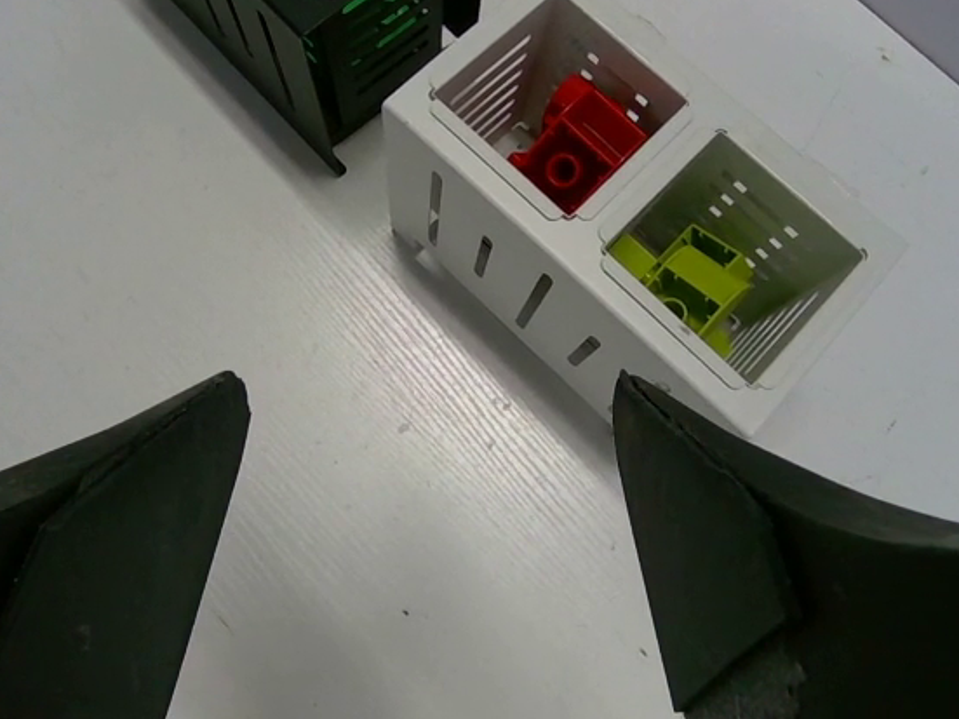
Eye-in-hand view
Q: distance left right from fingers to the black container @ 321,44? [inches] A rough figure will do.
A: Maybe 2 inches to the left.
Q: fingertips to the white container @ 710,169 under 10 inches? Answer yes or no.
A: yes
Q: Distance the end effector must still advance to come level with the black container @ 321,44? [inches] A rough figure will do.
A: Around 8 inches forward.
